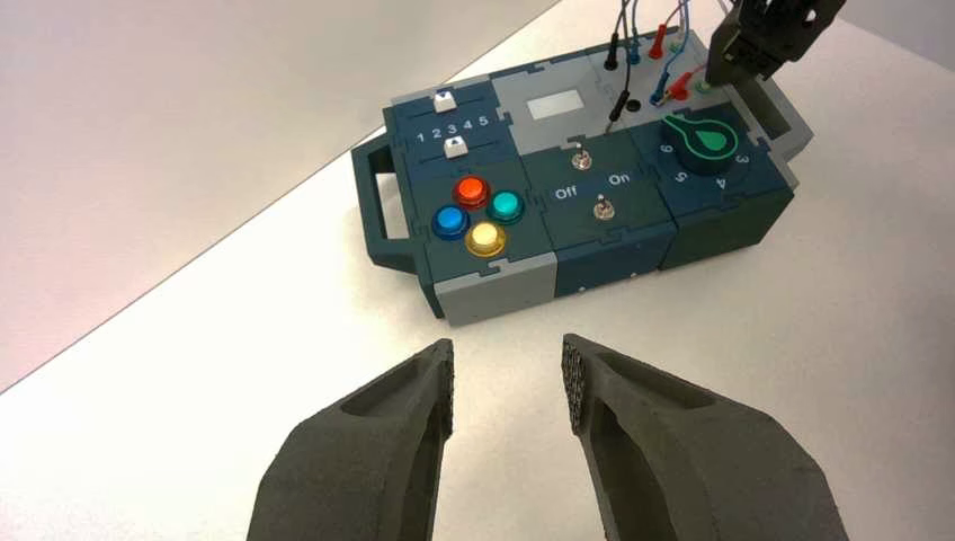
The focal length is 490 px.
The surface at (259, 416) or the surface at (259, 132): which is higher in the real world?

the surface at (259, 132)

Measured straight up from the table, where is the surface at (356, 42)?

approx. 0.112 m

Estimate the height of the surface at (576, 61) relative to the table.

approx. 0.085 m

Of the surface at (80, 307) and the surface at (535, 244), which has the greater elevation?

the surface at (535, 244)

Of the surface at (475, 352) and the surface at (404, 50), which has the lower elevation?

the surface at (475, 352)

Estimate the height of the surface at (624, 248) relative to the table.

approx. 0.078 m

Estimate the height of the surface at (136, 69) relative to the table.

approx. 0.193 m

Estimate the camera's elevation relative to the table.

approx. 0.432 m

